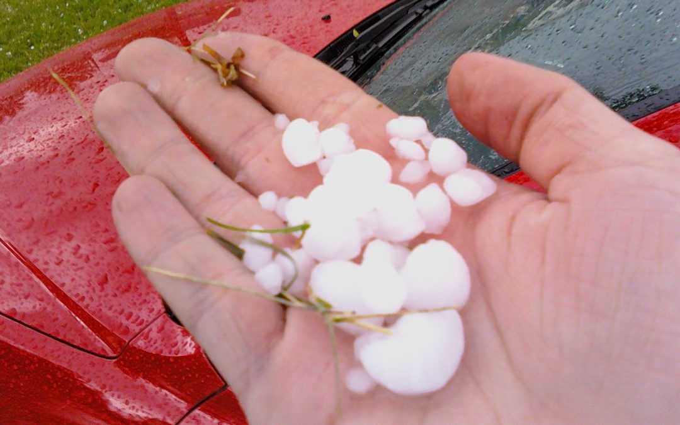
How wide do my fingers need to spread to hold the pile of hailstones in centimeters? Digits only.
7.1

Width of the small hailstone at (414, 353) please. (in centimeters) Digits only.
2.6

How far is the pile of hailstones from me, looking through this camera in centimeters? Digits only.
20.0

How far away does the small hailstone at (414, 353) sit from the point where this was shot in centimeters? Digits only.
17.9

